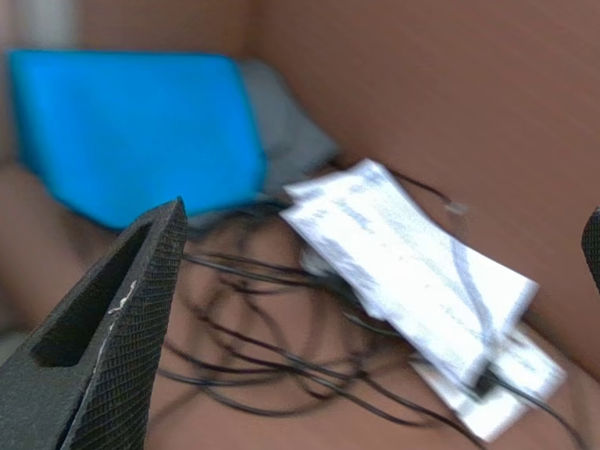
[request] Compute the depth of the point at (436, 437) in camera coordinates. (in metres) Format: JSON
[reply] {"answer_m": 0.507}
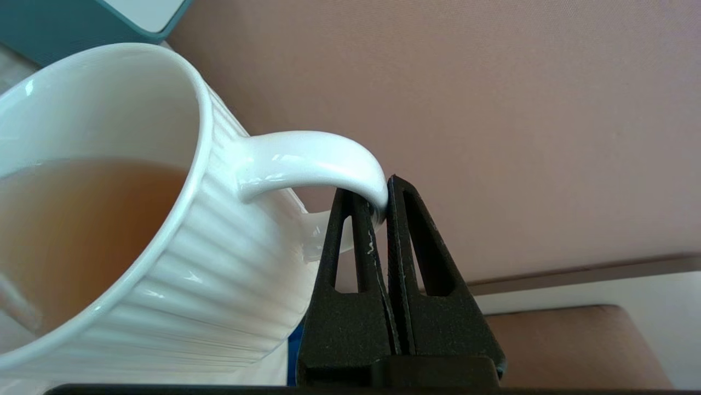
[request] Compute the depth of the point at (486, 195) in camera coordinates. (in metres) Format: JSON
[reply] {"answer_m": 0.405}
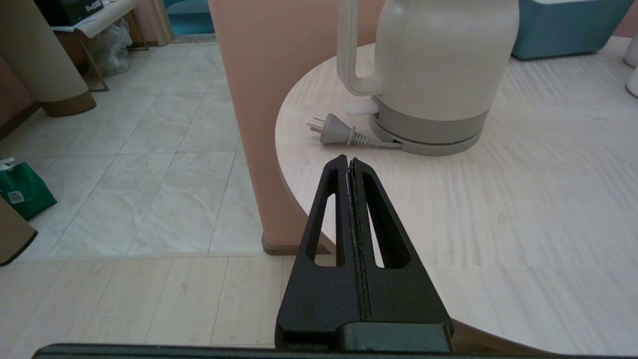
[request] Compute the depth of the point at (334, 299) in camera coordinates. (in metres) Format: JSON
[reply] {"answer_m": 0.074}
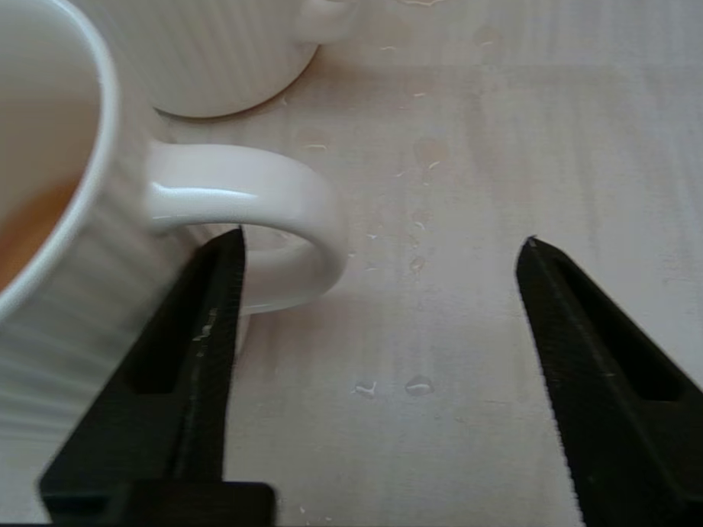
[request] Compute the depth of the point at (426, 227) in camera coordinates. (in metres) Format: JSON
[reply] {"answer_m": 0.167}
